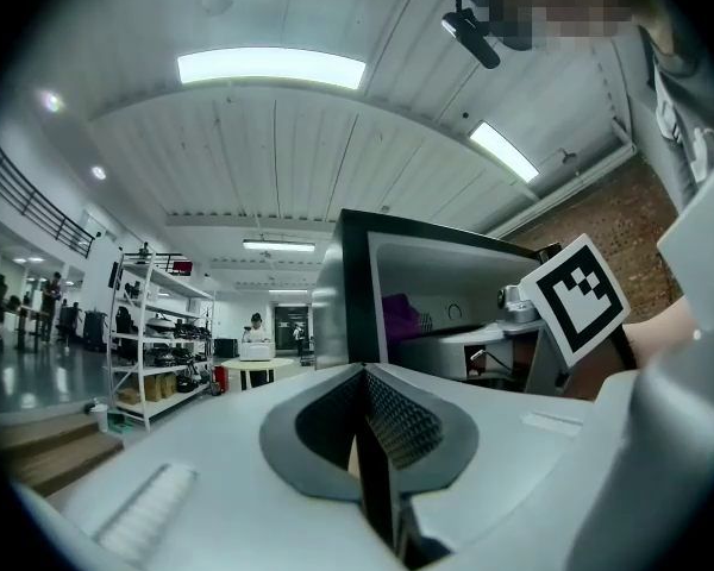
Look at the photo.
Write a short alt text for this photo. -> Fisheye view from a gripper in front of an open microwave-like box in a bright, white-ceilinged workspace.
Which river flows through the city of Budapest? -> The Danube
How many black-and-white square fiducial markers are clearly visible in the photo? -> There is one black-and-white square marker.
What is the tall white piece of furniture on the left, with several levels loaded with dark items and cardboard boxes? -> A shelving unit
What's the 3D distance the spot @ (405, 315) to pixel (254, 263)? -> 429.8 centimetres
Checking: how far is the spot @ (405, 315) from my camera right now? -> 17.1 centimetres
